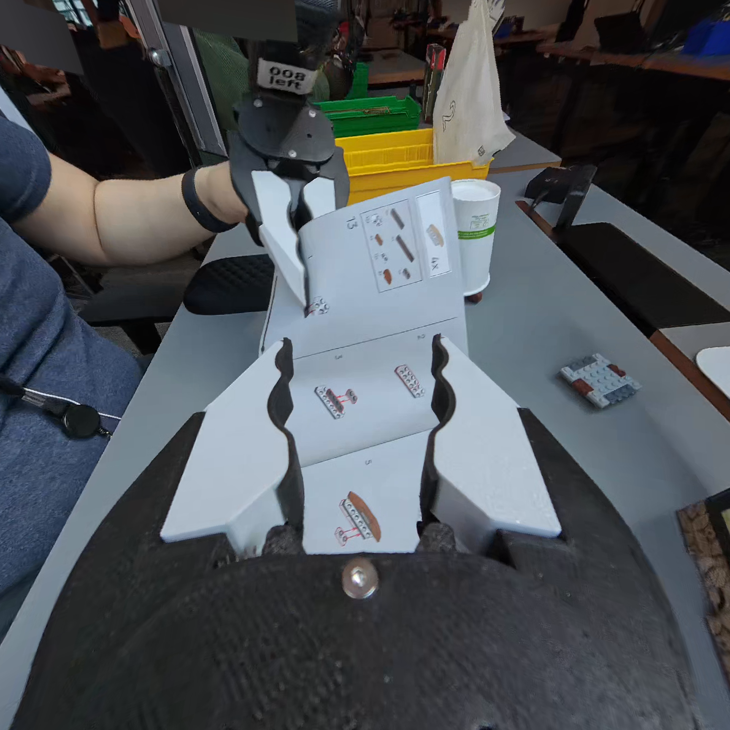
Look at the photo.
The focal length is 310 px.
The distance between the lens and the instruction booklet at column 375, row 316 is 0.205m.
The distance from the camera to the small grey lego assembly at column 598, row 379 is 0.293m.
A string stretched from the yellow bin at column 395, row 158 to the instruction booklet at column 375, row 316 would measure 0.577m.
The white paper cup at column 476, row 233 sits deeper in the scene than the spot at pixel column 580, row 519, by 0.276m.
The camera is separated from the spot at pixel column 716, row 361 by 0.311m.
